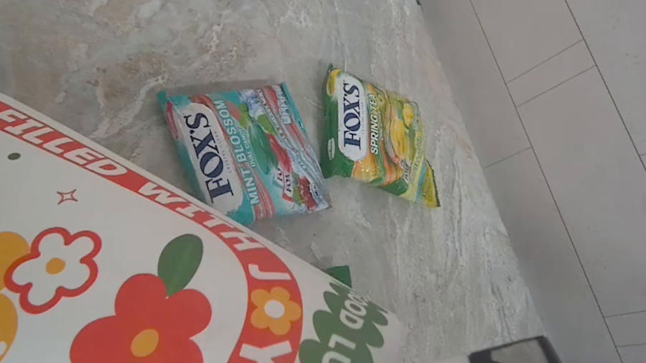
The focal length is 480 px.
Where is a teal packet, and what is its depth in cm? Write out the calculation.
Location: (243, 144)
Edge pixels: (228, 91), (261, 218)
Apparent size = √((261 − 228)² + (218 − 91)²) = 131 px
Real size ≈ 12.4 cm
Depth = focal length × real size ÷ apparent size = 480 × 12.4 ÷ 131 = 45.4 cm
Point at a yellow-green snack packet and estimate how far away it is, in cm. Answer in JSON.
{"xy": [373, 150], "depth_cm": 57.7}
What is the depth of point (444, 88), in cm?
73.2
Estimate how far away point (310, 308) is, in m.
0.204
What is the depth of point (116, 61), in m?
0.435
